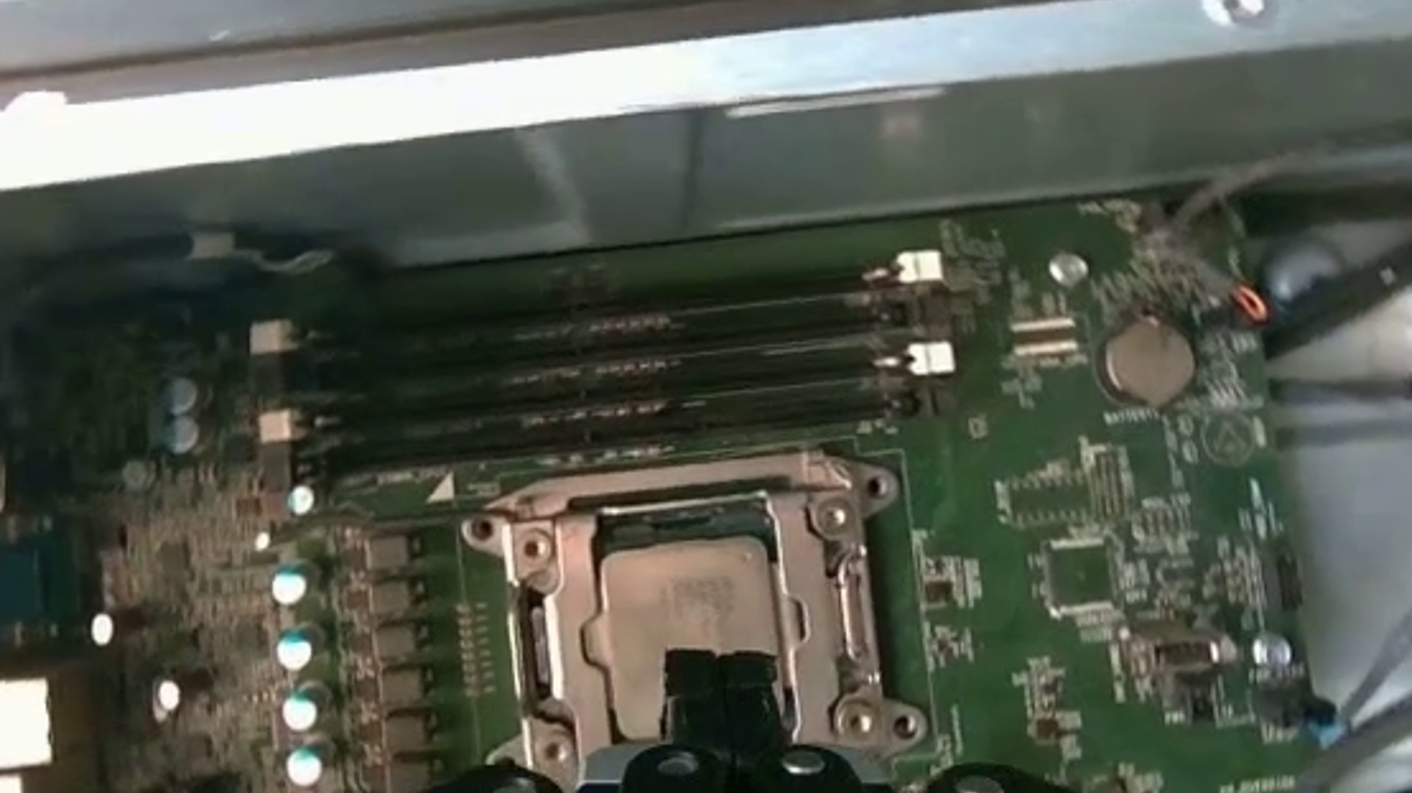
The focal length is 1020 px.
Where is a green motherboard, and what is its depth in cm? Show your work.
Location: (944, 462)
Endpoints: (75, 543), (1286, 537)
Span in pixels = √((1286 - 75)² + (543 - 537)²) = 1211 px
Actual span ≈ 28.9 cm
Depth = focal length · actual span / span in pixels = 1020 · 28.9 / 1211 = 24.3 cm
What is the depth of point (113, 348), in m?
0.244
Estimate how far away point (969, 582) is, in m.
0.238
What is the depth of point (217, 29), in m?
0.095
